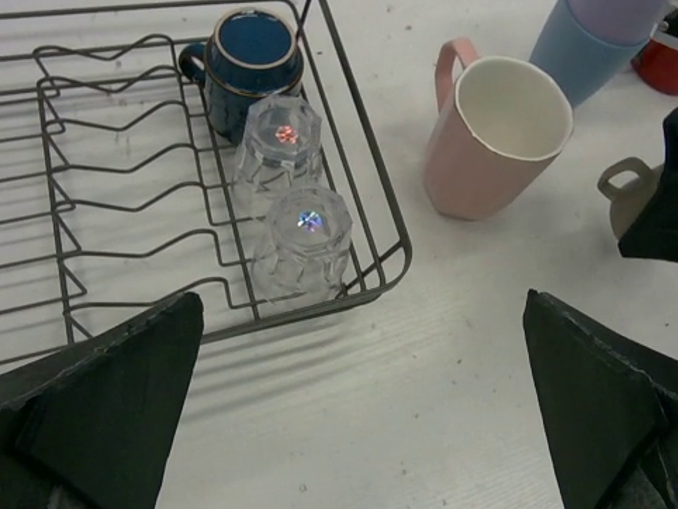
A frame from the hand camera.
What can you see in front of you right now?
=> A dark wire dish rack holding a dark blue mug and two clear glasses sits on a white surface, with several other cups and mugs to its right.
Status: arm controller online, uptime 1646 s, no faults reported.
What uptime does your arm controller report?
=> The arm controller reports an uptime of 1646 s.
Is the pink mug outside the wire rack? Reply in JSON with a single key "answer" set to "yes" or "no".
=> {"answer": "yes"}
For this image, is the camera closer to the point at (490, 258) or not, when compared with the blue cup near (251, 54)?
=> nope
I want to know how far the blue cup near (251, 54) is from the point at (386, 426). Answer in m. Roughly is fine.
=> about 0.25 meters
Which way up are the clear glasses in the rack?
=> Upside down
